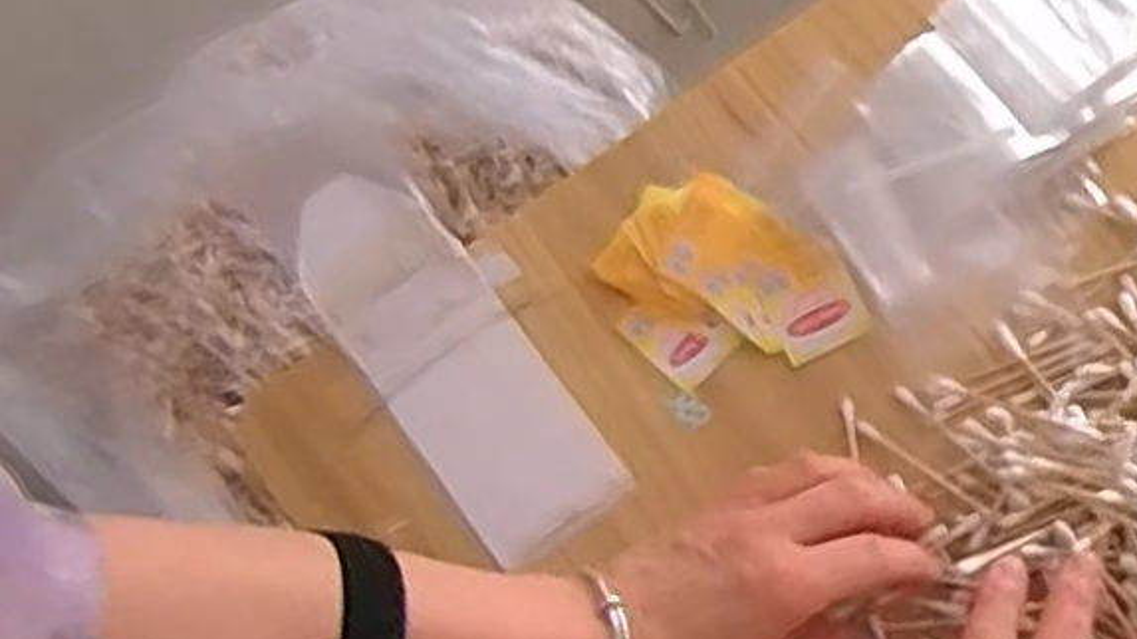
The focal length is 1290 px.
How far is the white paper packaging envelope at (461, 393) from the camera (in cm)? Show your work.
Opposite edges: (323, 184), (572, 530)
True span ≈ 17.1 cm
Apparent span = sqrt((572 - 323)^2 + (530 - 184)^2) = 426 px
Distance = focal length * true span / apparent span = 1290 * 17.1 / 426 = 51.8 cm
